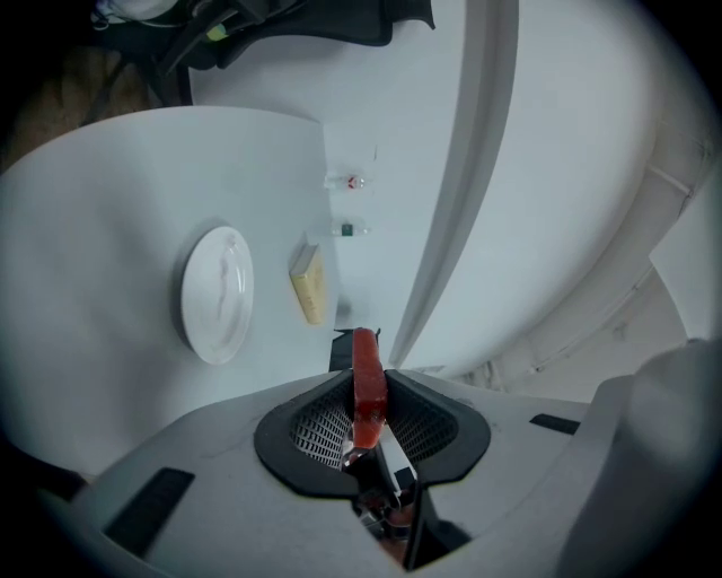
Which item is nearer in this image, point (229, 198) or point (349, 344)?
point (229, 198)

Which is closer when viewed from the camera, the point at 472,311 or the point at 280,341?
the point at 280,341

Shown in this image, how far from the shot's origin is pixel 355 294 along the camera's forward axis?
1.357 meters

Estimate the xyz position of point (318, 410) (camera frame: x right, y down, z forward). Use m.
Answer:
(-0.021, 0.057, 0.068)

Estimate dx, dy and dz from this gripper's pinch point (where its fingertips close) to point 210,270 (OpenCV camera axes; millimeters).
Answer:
(-191, -74, 52)

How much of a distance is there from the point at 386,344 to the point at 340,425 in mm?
2120

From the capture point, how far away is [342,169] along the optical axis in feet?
2.279

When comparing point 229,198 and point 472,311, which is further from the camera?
point 472,311

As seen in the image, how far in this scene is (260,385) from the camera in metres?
0.254

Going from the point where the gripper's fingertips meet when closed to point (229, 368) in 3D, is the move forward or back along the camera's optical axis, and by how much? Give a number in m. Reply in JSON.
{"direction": "forward", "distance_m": 0.077}

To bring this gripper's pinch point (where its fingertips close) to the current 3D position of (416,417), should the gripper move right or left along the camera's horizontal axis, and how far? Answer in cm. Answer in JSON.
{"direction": "right", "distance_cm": 1.7}

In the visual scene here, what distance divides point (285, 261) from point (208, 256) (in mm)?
231

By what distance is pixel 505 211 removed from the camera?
66.0cm

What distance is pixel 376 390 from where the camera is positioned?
91 mm

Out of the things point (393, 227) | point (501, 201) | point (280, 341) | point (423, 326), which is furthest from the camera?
point (423, 326)

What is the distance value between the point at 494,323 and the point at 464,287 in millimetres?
820

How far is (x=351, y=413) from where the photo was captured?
0.095m

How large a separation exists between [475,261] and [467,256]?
75 millimetres

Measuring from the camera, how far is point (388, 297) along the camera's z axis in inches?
54.68

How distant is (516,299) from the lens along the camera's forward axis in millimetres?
1178

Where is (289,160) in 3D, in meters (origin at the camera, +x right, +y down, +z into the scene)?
(-0.183, -0.311, 0.340)

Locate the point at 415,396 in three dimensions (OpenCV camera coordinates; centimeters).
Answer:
(2.4, 5.2, 7.1)

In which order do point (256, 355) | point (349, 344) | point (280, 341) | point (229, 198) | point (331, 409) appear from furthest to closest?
point (349, 344), point (280, 341), point (256, 355), point (229, 198), point (331, 409)

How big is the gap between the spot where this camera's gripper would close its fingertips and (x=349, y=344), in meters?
1.241

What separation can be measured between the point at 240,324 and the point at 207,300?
6.6 cm

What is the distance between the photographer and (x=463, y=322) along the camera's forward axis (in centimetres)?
140.6

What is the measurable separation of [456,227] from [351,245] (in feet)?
2.065
